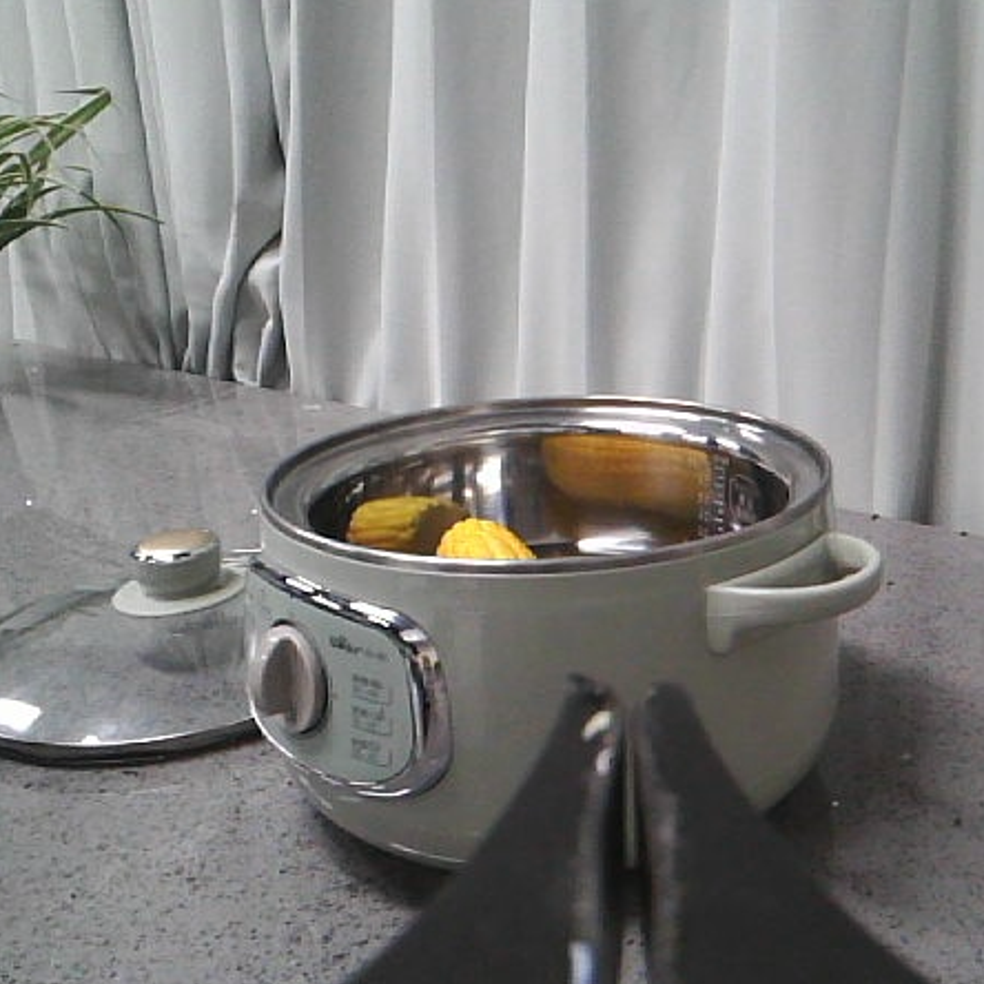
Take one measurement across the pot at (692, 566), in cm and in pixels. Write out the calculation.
True span ≈ 23.0 cm
Opposite edges: (249, 672), (879, 558)
Span in the image = sqrt((879 - 249)^2 + (672 - 558)^2) = 640 px
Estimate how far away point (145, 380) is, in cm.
124.5
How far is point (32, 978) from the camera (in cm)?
36.0
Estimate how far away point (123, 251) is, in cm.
132.4
